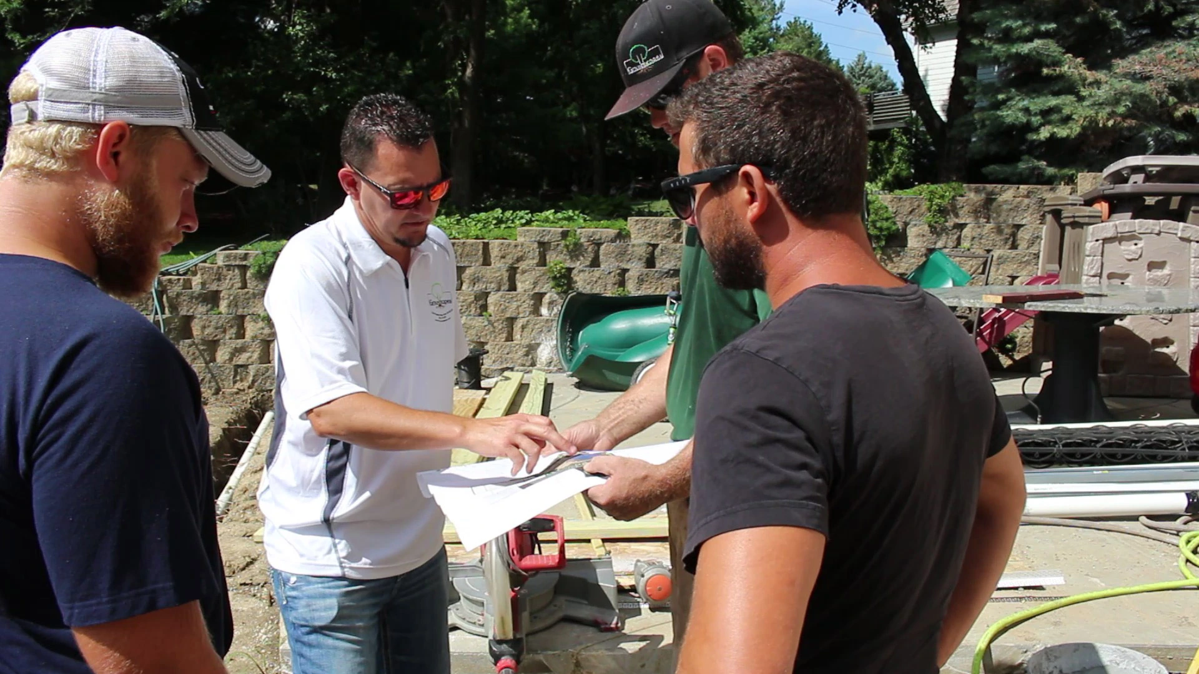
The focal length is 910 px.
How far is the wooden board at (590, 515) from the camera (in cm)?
547.7
